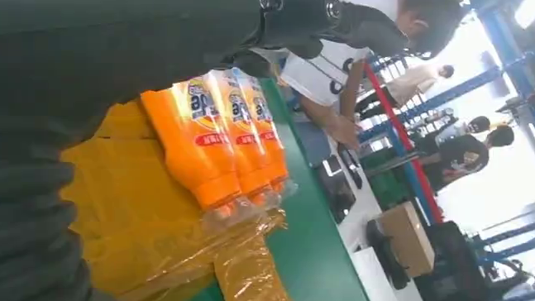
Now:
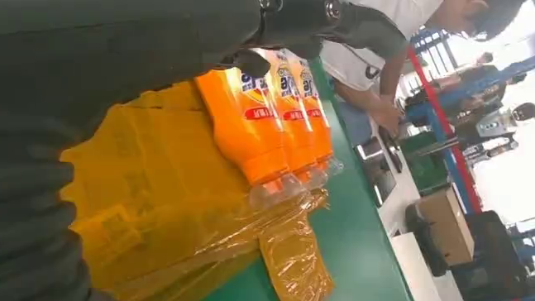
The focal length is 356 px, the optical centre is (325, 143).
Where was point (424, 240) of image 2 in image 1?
[385, 254]
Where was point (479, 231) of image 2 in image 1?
[440, 242]
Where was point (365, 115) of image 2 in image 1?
[323, 134]
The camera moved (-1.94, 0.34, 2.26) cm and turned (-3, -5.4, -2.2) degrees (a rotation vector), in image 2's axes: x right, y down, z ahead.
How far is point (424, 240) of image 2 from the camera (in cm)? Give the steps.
Same point in image 1: (385, 254)
Lens distortion: small
Corrected for the turn = (385, 254) rotated by (3, 5.4, 2.2) degrees = (415, 239)
Disparity in x = 415 − 424 = -9 px, too small to triangulate
Estimated depth ≈ 89.9 cm
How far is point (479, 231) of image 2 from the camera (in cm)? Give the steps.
Same point in image 1: (440, 242)
Lens distortion: small
Corrected for the turn = (440, 242) rotated by (3, 5.4, 2.2) degrees = (473, 230)
Disparity in x = 473 − 479 = -6 px, too small to triangulate
Estimated depth ≈ 165.1 cm
